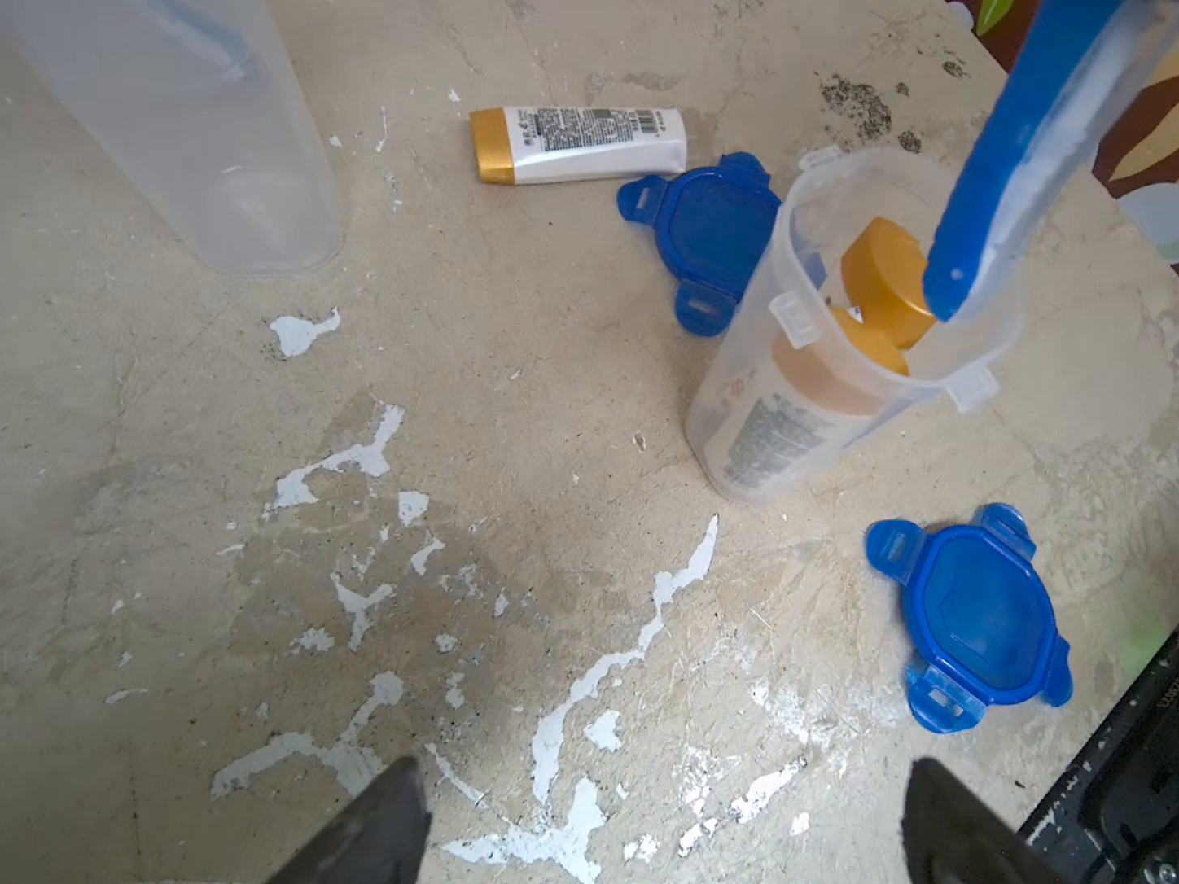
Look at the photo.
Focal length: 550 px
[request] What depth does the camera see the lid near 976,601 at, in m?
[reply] Roughly 0.286 m.
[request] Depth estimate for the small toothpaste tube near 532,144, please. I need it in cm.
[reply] Looks like 29.2 cm.
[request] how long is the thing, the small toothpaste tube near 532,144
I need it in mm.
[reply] Probably 116 mm.
